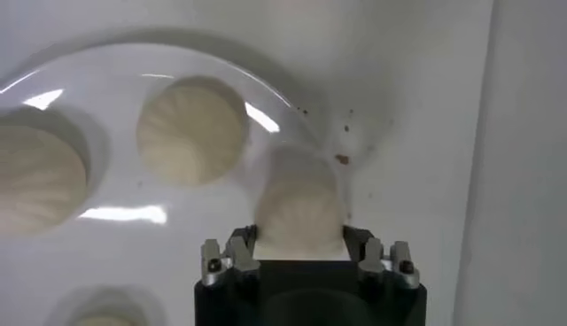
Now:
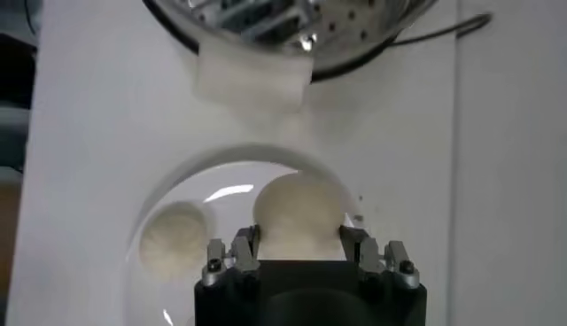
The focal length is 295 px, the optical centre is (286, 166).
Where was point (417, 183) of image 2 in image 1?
[431, 114]
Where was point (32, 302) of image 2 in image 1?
out of view
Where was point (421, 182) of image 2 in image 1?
[436, 112]
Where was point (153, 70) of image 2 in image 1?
out of view
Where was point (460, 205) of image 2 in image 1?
[488, 150]
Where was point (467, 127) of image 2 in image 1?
[513, 31]
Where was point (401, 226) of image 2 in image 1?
[403, 175]
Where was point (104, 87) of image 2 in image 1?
out of view
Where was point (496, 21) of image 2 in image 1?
out of view
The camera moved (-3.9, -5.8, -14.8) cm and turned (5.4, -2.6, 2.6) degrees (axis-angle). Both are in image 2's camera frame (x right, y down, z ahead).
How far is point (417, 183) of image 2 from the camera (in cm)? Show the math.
Match in image 1: (431, 114)
Lens distortion: small
Corrected for the turn = (431, 114) rotated by (-5.4, 2.6, -2.6) degrees = (444, 135)
Disparity in y = 135 − 183 = -48 px
Pixels from centre = 135 − 166 = -31 px
Depth = (focal length × move down − pixels from centre × move ahead) / disparity = (295 × (-5.8) − (-31) × (-14.8)) / (-48) = (-1711 − 458.8) / (-48) = -2169.8 / (-48) = 45.2 cm
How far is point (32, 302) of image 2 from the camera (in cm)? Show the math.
Match in image 1: out of view, so can't triangulate
Depth by eye ≈ 35.8 cm
